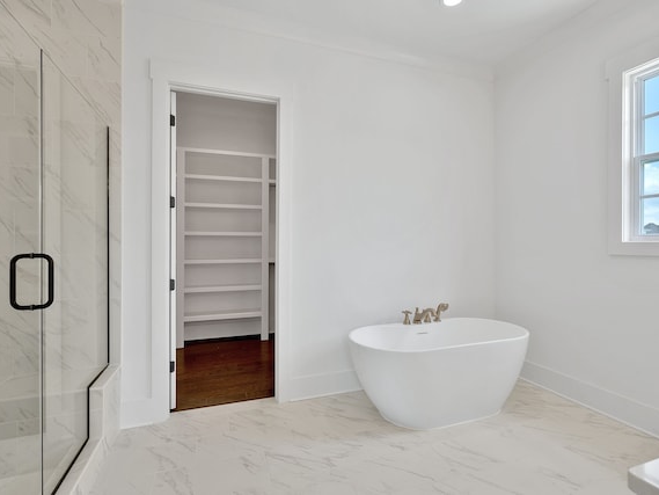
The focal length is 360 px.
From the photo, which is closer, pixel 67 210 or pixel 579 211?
pixel 67 210

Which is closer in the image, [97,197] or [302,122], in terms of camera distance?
[97,197]

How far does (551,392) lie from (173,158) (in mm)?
3212

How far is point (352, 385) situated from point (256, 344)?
5.14 ft

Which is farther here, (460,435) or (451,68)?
(451,68)

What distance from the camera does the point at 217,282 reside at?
4.13 m

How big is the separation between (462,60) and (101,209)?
3.01 metres

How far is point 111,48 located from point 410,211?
232 centimetres

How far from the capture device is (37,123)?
1.74m

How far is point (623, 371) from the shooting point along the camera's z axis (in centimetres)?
227

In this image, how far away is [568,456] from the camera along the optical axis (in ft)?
6.16

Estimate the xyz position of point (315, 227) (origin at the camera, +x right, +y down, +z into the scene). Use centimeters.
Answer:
(-10, -15, 272)

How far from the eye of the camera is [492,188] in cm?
331

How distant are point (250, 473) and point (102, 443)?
2.80 feet

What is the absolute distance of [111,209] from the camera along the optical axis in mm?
2275

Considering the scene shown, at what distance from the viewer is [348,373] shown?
9.18ft

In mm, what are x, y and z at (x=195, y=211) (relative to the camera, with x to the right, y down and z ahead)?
(-1469, -394, 4039)

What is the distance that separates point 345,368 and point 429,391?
33.3 inches

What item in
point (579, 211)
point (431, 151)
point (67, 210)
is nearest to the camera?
point (67, 210)

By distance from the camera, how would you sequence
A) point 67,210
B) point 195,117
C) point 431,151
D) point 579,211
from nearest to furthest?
1. point 67,210
2. point 579,211
3. point 431,151
4. point 195,117

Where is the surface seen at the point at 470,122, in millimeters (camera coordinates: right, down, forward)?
(1266, -1118, 3222)

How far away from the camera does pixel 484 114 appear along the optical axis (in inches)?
129

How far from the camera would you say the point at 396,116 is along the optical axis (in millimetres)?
2951
